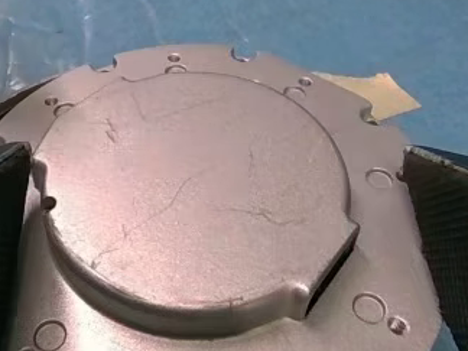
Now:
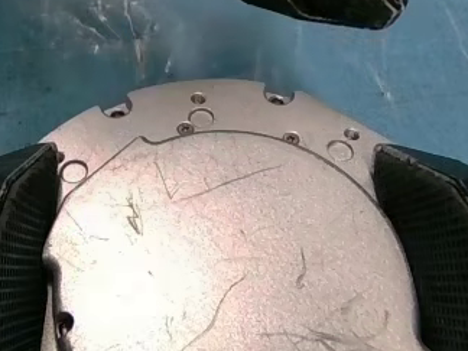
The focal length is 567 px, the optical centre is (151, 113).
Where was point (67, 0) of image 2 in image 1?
out of view
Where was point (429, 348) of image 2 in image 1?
on the gripper
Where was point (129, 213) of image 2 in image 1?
moved
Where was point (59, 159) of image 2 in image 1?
on the gripper
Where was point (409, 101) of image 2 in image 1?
hidden
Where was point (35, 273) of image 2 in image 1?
on the gripper
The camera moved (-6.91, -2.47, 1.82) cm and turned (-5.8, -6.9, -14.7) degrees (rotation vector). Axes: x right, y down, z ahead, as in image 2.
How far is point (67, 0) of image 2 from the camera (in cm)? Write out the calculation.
In image 1: out of view, so can't triangulate
Depth ≈ 20.6 cm
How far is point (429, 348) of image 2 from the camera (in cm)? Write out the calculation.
In image 1: it moves with the camera, so can't triangulate
Depth ≈ 7.7 cm
